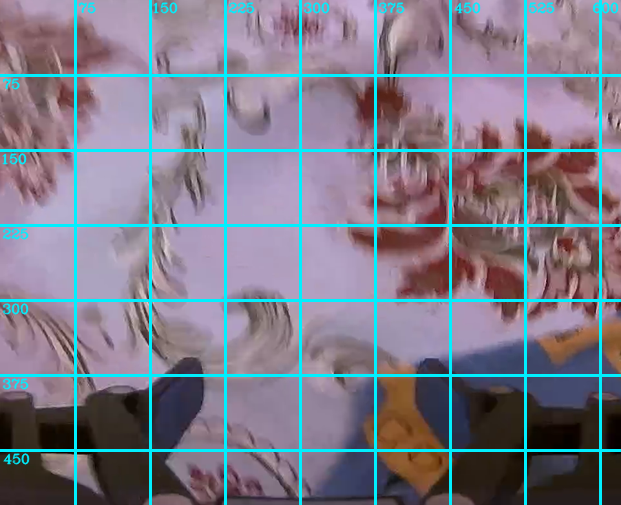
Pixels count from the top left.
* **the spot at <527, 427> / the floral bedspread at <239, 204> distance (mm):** 182
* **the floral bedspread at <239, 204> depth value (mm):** 236
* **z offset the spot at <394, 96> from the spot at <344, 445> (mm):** 109
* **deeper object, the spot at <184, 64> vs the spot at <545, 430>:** spot at <184, 64>
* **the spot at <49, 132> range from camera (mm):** 240
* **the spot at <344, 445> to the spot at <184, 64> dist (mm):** 231
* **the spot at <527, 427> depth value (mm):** 82
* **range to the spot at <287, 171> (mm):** 248
